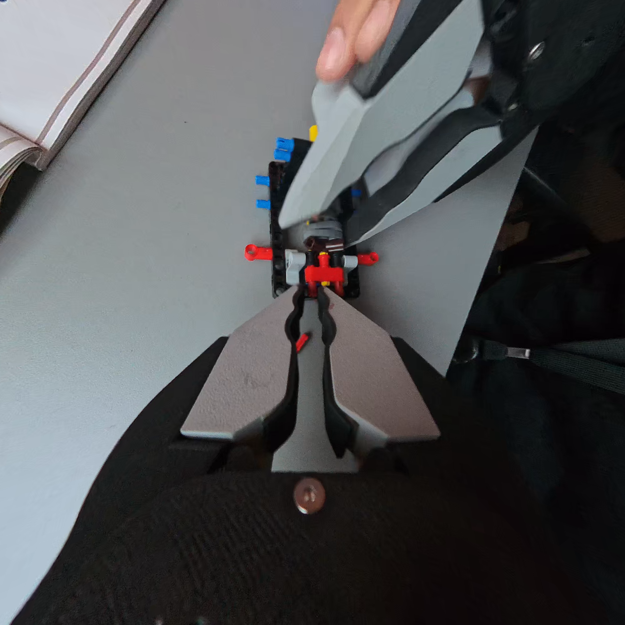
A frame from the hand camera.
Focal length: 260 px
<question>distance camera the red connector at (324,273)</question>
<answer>Approximately 0.147 m.</answer>
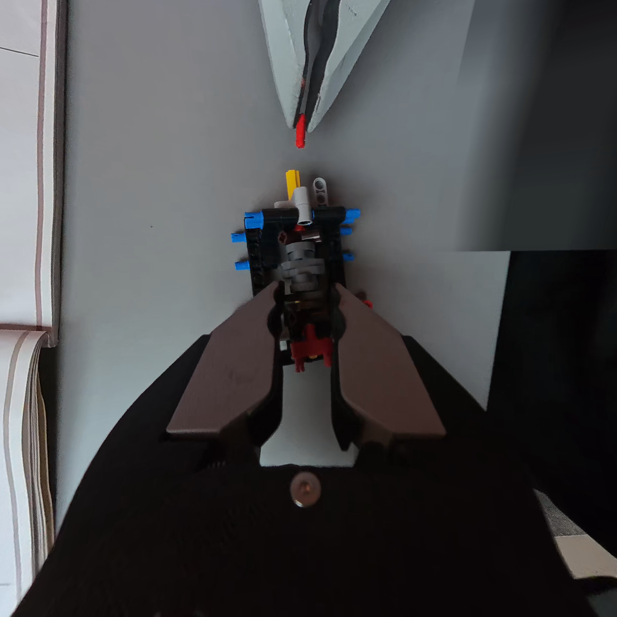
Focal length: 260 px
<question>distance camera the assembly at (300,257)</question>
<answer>Approximately 0.132 m.</answer>
